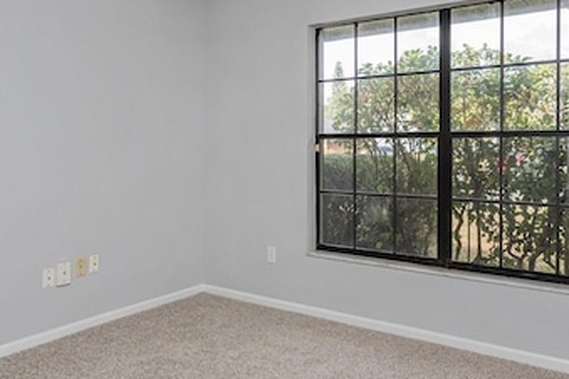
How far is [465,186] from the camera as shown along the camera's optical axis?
3176 millimetres

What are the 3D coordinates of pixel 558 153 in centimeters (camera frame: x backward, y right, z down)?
(-282, 153, -20)

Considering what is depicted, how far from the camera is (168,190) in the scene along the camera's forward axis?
408 cm

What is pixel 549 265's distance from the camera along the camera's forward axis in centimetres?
291

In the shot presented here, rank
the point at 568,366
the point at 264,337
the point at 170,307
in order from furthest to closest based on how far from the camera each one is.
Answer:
the point at 170,307 > the point at 264,337 > the point at 568,366

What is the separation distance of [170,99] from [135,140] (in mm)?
461

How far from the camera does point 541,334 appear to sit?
2850 millimetres

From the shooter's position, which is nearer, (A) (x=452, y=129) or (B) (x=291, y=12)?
(A) (x=452, y=129)

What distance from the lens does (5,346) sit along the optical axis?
312cm

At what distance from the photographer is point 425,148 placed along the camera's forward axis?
10.9ft

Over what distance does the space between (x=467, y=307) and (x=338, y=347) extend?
813mm

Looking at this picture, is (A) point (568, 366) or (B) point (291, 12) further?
(B) point (291, 12)

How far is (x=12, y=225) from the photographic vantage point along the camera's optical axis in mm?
3132

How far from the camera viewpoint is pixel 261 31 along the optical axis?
13.0ft

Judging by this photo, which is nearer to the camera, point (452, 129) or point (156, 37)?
point (452, 129)

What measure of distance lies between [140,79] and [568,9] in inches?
112

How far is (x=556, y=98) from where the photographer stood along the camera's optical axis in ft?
9.21

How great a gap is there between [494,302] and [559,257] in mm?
447

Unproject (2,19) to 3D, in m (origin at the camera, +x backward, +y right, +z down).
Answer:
(-3.01, -1.64, -1.00)

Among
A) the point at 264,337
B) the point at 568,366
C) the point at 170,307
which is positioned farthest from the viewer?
the point at 170,307

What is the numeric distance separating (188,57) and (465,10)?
218cm

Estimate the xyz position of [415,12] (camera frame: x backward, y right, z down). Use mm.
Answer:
(-3279, 857, -1159)

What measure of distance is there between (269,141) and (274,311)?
127cm
